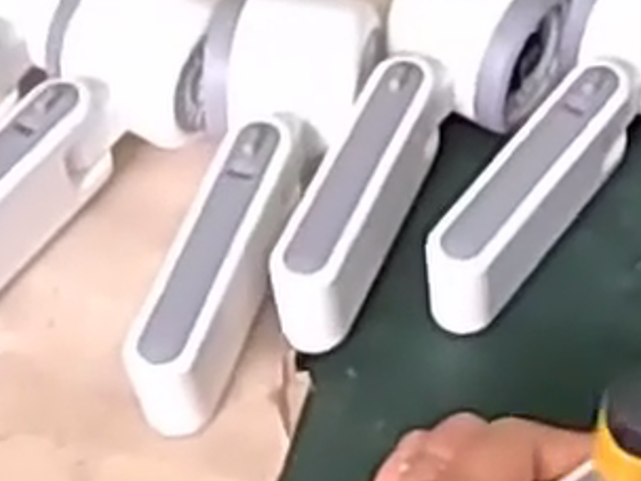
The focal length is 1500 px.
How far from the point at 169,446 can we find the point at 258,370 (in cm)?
3.7

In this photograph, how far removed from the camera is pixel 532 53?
1.795 feet

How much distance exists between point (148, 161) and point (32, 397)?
0.10 m

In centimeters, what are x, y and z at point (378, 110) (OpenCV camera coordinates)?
(2.0, -4.4, 50.9)

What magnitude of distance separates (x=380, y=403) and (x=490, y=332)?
0.04 metres

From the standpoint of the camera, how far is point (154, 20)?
1.782 feet

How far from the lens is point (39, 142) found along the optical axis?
0.52 m

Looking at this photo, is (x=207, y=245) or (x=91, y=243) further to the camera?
(x=91, y=243)

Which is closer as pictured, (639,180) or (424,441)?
(424,441)

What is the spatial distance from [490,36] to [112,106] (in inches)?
5.36

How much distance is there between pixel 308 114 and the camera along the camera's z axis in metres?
0.52

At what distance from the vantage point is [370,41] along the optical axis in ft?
1.76

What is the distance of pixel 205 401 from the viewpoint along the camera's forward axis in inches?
19.05

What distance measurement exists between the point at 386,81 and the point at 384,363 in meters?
0.10

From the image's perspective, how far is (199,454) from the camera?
0.48m

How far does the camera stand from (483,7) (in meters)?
0.54

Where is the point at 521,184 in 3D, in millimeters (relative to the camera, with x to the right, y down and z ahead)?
(67, -19, 493)

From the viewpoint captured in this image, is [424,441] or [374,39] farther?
[374,39]

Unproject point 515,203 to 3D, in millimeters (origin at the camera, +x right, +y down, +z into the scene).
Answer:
(64, -12, 490)

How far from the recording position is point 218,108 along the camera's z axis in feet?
1.74

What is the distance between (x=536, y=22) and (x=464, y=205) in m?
0.09
